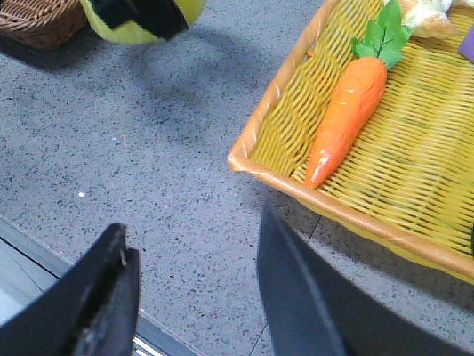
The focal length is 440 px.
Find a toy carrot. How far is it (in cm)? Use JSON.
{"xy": [358, 93], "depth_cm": 36.8}
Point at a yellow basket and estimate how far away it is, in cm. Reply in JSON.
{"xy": [401, 189], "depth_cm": 34.6}
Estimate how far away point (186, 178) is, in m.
0.373
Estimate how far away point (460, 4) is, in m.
0.452
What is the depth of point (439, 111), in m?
0.396
